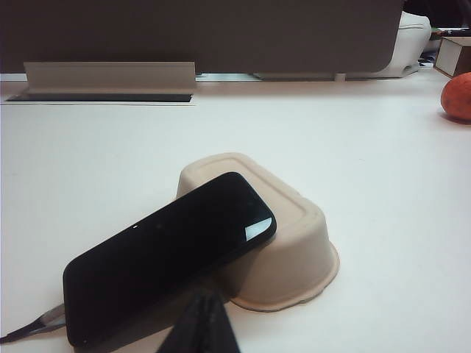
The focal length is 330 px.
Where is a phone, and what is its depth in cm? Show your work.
Location: (133, 271)
Edge pixels: (65, 313), (259, 197)
Span in the image = sqrt((259 - 65)^2 + (313 - 197)^2) = 226 px
True span: about 16.2 cm
Distance from the camera = focal length * true span / span in the image = 330 * 16.2 / 226 = 23.7 cm
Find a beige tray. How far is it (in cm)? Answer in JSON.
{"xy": [282, 275], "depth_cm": 25.3}
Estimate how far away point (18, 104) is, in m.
0.657
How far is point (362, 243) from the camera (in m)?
0.320
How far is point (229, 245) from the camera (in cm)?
24.1
